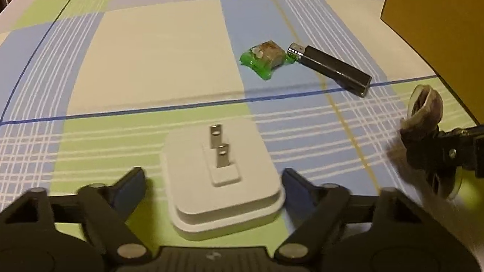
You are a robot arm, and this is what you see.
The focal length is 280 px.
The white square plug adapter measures 57mm across.
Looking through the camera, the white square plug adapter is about 132mm away.
